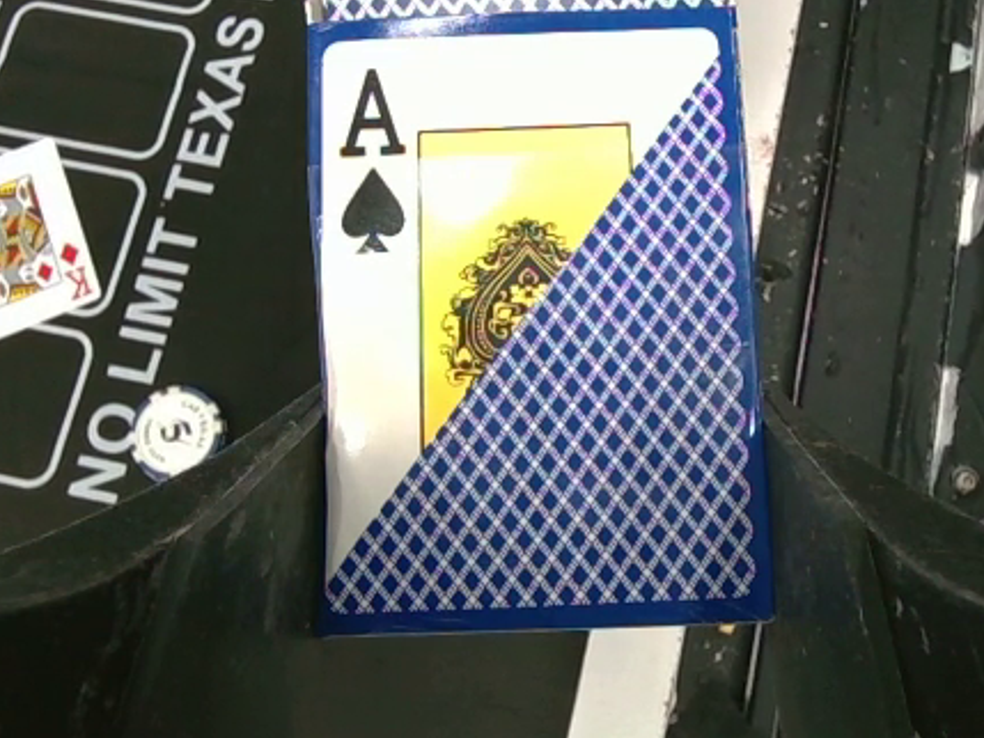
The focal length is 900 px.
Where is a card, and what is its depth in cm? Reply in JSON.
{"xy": [5, 218], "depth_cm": 42.1}
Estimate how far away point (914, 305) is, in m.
0.413
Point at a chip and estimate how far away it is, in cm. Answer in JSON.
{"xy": [180, 432], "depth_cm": 38.5}
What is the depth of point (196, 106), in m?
0.434
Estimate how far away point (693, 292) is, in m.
0.129
